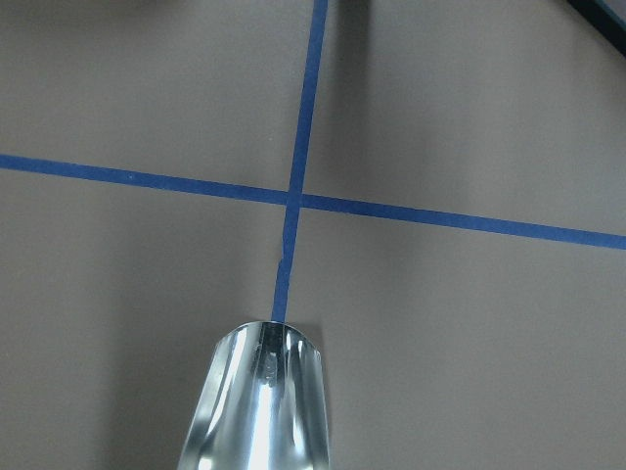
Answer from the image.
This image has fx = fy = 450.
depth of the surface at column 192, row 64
13.0 inches.
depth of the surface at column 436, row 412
13.0 inches.
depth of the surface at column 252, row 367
12.1 inches.
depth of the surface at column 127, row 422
12.7 inches.
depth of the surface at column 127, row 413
12.7 inches.
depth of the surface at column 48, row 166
12.8 inches.
